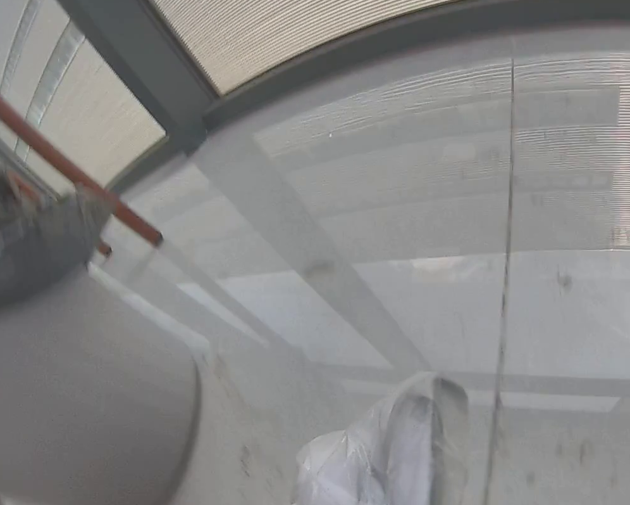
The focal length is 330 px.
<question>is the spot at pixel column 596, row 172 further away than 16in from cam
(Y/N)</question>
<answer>N.</answer>
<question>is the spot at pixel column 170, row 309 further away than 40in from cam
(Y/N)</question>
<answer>N.</answer>
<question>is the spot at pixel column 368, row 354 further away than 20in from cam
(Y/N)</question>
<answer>N.</answer>
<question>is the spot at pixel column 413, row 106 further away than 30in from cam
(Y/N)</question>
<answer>N.</answer>
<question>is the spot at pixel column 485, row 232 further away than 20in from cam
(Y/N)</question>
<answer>N.</answer>
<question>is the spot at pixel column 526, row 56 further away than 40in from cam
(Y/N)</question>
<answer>N.</answer>
